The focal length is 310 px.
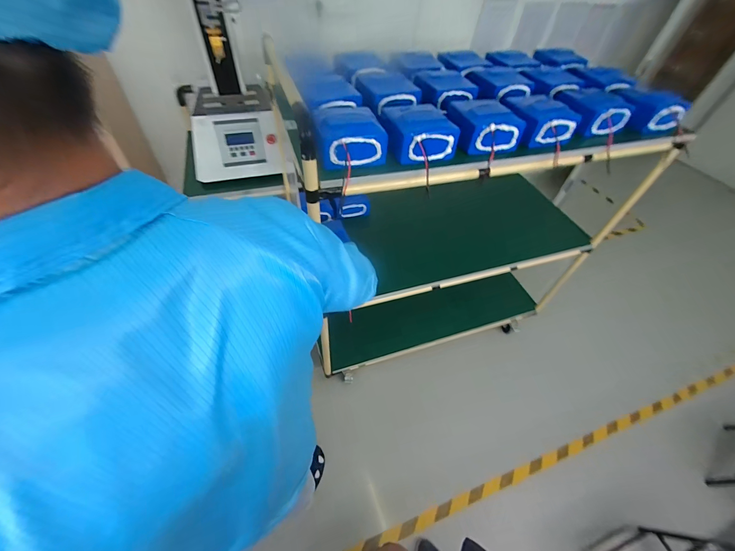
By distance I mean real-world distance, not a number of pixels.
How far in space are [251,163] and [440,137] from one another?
0.838m

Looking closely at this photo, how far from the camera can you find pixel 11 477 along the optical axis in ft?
0.548

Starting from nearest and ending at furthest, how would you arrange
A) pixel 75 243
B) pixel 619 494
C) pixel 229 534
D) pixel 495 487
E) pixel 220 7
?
pixel 75 243 → pixel 229 534 → pixel 220 7 → pixel 495 487 → pixel 619 494

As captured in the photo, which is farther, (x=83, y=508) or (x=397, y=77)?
(x=397, y=77)

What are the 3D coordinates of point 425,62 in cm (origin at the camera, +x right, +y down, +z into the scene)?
(18.6, -68.7, 99.9)

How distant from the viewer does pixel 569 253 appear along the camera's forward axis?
51.10 inches

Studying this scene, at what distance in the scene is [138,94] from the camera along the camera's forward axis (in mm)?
1546

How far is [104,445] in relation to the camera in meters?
0.195

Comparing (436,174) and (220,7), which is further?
(220,7)

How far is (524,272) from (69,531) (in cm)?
173.0

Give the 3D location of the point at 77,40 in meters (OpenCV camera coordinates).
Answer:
(-0.147, -0.119, 0.157)

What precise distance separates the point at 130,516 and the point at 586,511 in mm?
1863

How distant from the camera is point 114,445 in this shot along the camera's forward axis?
7.86 inches

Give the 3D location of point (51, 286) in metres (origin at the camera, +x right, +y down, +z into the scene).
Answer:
(-0.180, 0.006, 0.177)

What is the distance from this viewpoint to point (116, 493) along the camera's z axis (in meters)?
0.208

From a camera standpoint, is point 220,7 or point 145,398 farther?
point 220,7

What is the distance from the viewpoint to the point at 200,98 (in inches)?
46.56

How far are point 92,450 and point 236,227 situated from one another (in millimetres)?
179

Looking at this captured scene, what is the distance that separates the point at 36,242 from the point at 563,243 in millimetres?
1542

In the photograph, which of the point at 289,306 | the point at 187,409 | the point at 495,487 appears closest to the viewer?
the point at 187,409

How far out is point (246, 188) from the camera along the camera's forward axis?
4.108 feet

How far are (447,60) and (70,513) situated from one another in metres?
1.257

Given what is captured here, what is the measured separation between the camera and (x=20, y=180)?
0.160 meters
